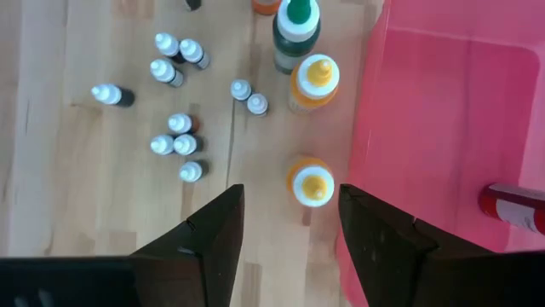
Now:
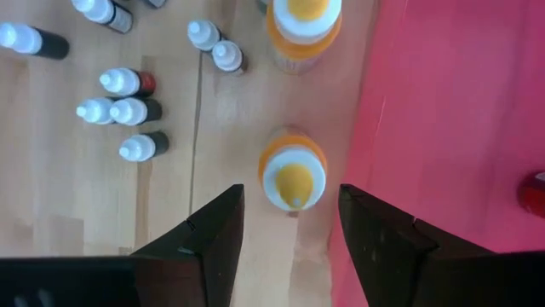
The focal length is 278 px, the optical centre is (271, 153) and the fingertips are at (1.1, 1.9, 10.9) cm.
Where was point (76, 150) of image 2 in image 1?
[135, 175]
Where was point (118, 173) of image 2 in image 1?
[168, 193]
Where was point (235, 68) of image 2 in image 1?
[262, 112]
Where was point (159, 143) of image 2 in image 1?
[203, 168]
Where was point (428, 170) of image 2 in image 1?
[409, 183]
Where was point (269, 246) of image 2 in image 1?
[287, 250]
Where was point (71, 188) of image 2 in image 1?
[129, 205]
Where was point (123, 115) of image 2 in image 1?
[183, 147]
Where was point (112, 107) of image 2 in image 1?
[176, 141]
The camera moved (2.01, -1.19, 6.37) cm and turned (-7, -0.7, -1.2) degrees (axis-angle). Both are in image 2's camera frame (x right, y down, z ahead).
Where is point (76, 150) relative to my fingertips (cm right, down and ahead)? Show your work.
In image 1: (135, 175)
Lens distortion: small
Corrected for the turn = (135, 175) rotated by (7, 0.7, 1.2) degrees = (139, 138)
Shift in x = 139 - 76 = 63 px
Pixels from centre = 139 - 271 = -132 px
Depth = (focal length × move right - pixels from centre × move ahead) / shift = (278 × 2.01 - (-132) × 6.37) / 63 = (558.78 - (-840.84)) / 63 = 1399.62 / 63 = 22.2 cm
Right of the camera ≈ -15.8 cm
Down from the camera ≈ -0.2 cm
From the fingertips = (right, down, depth) - fingertips = (-15.8, -0.2, 22.2) - (1.1, 1.9, 10.9) = (-16.9, -2.1, 11.3) cm
Between the fingers? no
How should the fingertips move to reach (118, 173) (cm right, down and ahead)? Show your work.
In image 1: (168, 193)
Lens distortion: small
Corrected for the turn = (168, 193) rotated by (7, 0.7, 1.2) degrees = (172, 157)
Shift in x = 172 - 118 = 54 px
Pixels from centre = 172 - 271 = -99 px
Depth = (focal length × move right - pixels from centre × move ahead) / shift = (278 × 2.01 - (-99) × 6.37) / 54 = (558.78 - (-630.63)) / 54 = 1189.41 / 54 = 22.0 cm
Right of the camera = (x - centre x) × depth / focal length = (118 - 271) × 22.0 / 278 = -12.1 cm
Down from the camera = (y - centre y) × depth / focal length = (173 - 153) × 22.0 / 278 = 1.6 cm
From the fingertips = (right, down, depth) - fingertips = (-12.1, 1.6, 22.0) - (1.1, 1.9, 10.9) = (-13.2, -0.3, 11.1) cm
Between the fingers? no
